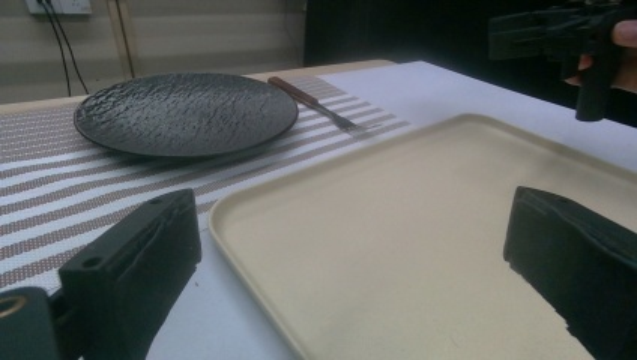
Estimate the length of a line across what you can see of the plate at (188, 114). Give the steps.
True span ≈ 20.1 cm
Opposite edges: (75, 115), (296, 115)
Span in the image = 296 − 75 = 221 px
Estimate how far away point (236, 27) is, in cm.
155.4
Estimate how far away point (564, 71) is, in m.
0.31
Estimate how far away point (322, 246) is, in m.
0.22
